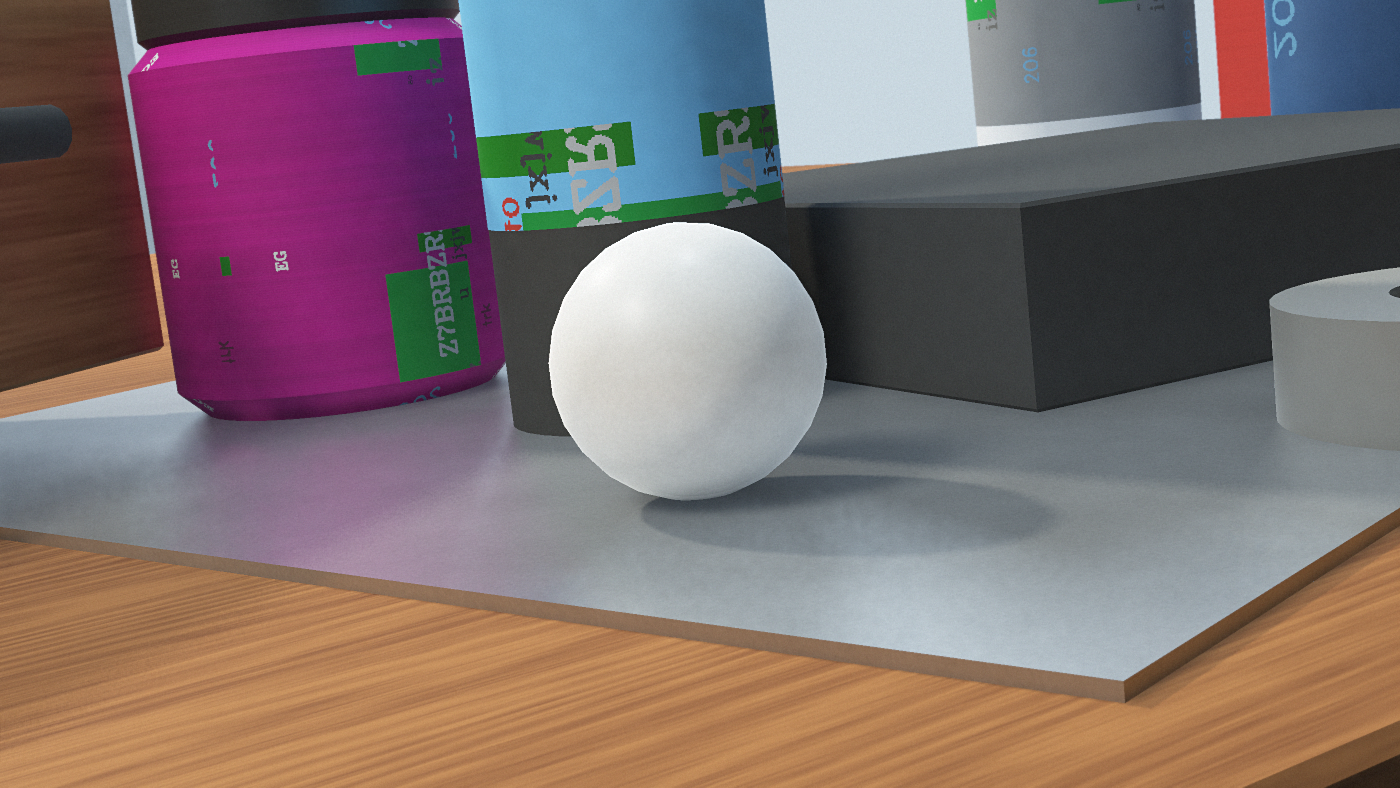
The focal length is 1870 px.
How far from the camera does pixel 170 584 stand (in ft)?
0.93

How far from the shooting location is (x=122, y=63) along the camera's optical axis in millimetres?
5404

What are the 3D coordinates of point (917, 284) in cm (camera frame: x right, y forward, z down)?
(4.1, 35.5, -2.1)

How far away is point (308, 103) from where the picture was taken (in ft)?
1.32

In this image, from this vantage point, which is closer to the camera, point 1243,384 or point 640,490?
point 640,490

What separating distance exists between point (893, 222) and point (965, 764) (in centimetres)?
19.6

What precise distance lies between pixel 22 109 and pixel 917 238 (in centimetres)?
17.9

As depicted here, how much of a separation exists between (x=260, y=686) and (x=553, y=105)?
15.2cm

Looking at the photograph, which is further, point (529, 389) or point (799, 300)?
point (529, 389)

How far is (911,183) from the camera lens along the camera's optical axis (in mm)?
414

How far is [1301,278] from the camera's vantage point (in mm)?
357

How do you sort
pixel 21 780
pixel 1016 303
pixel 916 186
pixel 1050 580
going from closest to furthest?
pixel 21 780 < pixel 1050 580 < pixel 1016 303 < pixel 916 186

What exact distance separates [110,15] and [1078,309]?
0.25 meters

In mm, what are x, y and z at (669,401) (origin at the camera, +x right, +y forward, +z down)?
(-4, 269, 1)

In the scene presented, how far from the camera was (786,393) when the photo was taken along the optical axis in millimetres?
275

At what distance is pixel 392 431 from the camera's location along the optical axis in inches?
15.32

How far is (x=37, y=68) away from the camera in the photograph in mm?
422
